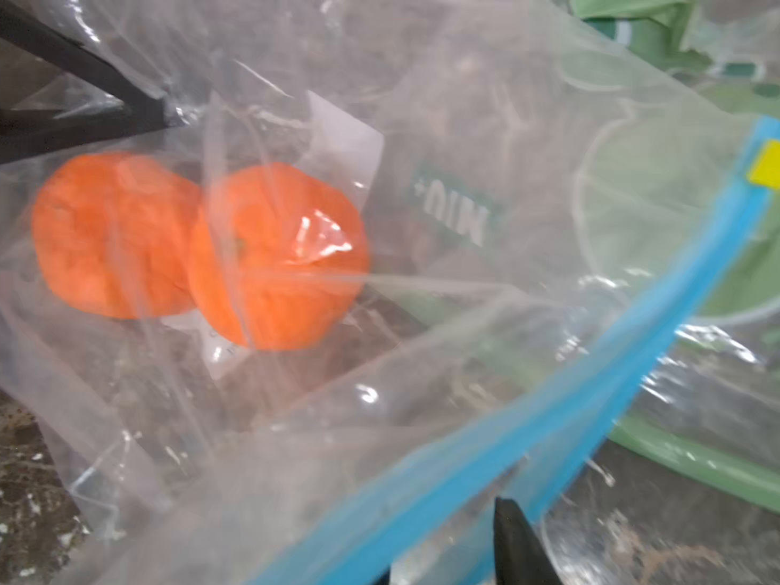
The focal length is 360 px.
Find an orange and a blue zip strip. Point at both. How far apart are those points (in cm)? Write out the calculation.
Orange: pixel (115, 209), depth ≈ 14.5 cm
Blue zip strip: pixel (335, 575), depth ≈ 6.9 cm
Difference across the image ≈ 14.3 cm
Depth difference = 14.5 − 6.9 = 7.6 cm
Total distance = √(difference across the image² + depth difference²) = √(14.3² + 7.6²) = 16.2 cm
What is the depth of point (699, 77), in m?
0.170
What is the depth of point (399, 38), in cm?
19.1
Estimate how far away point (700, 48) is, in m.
0.170
